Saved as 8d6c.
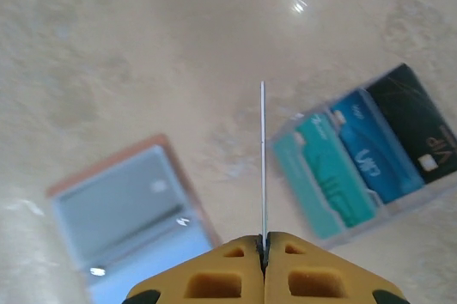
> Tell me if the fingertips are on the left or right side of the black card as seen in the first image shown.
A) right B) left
B)
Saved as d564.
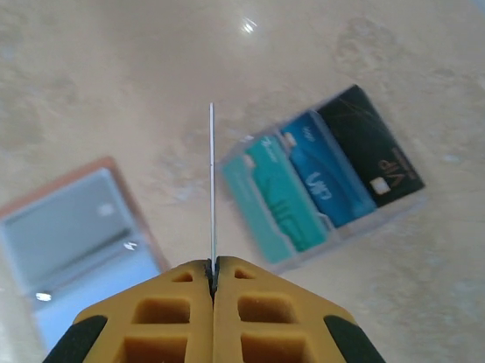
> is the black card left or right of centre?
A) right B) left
A)
